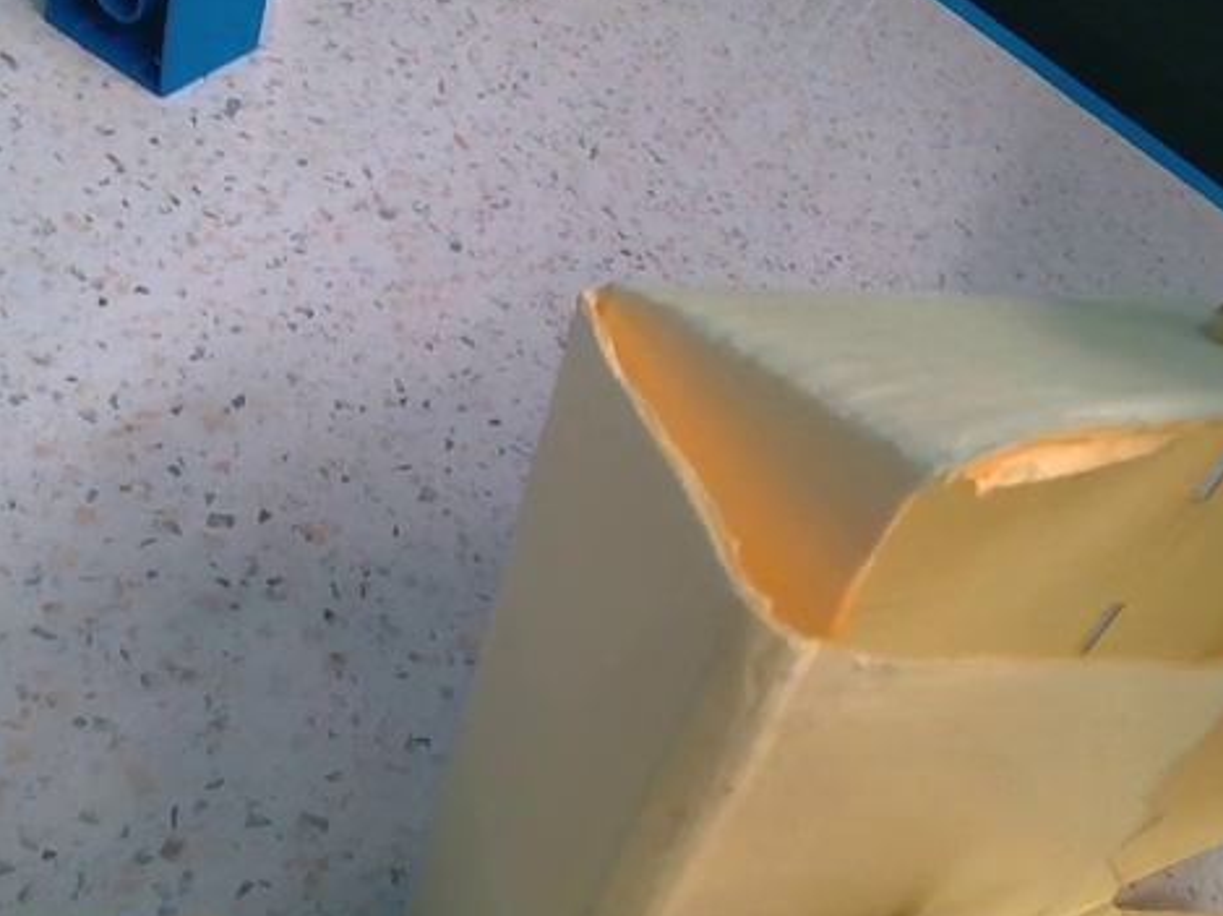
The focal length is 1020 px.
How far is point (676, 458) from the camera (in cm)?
7.9
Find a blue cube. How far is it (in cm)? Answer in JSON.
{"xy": [162, 32], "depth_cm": 22.3}
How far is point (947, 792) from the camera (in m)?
0.08
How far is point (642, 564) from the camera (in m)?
0.08
